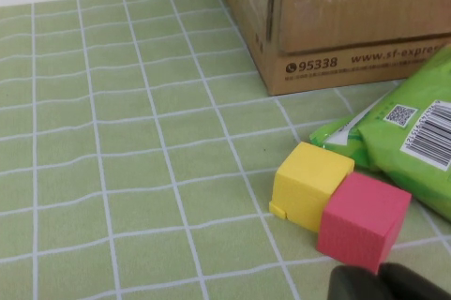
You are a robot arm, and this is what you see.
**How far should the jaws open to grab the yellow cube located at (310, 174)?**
3.5 centimetres

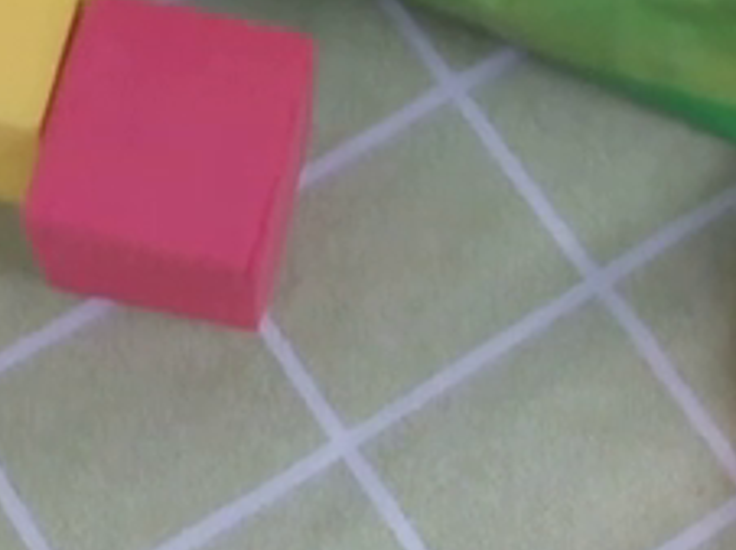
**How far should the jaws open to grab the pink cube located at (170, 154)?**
3.9 centimetres

